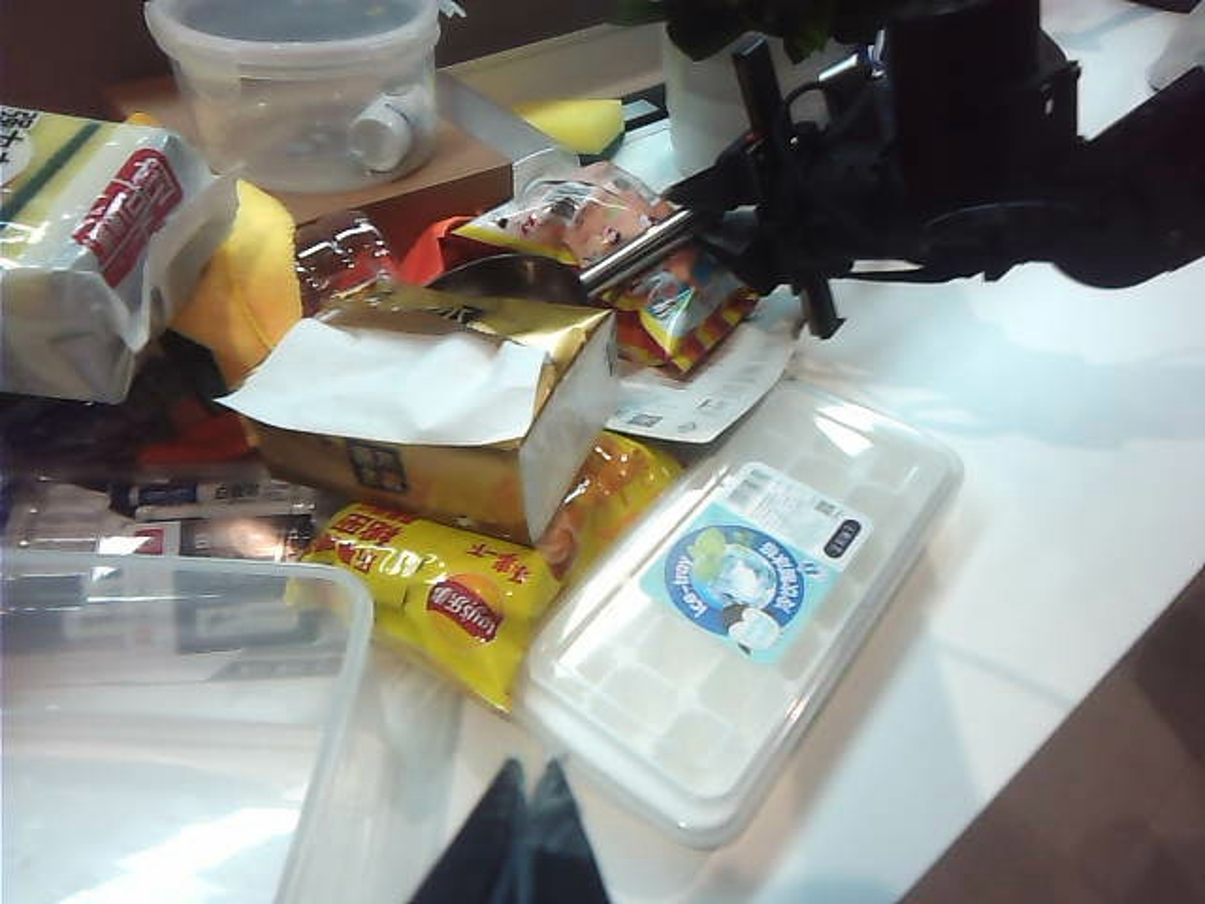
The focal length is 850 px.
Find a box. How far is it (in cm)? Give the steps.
Position in the image: (680, 673)
Opposite edges: (629, 531), (845, 668)
Size in the image = √((845 − 629)² + (668 − 531)²) = 256 px
Real size ≈ 11.3 cm
Distance from the camera = focal length × real size ÷ size in the image = 850 × 11.3 ÷ 256 = 37.5 cm
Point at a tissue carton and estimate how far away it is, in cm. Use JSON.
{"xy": [441, 405], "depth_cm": 32.4}
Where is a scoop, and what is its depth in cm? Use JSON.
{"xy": [537, 277], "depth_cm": 51.4}
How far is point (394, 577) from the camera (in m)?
0.34
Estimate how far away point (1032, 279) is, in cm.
62.7
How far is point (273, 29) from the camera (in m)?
0.48
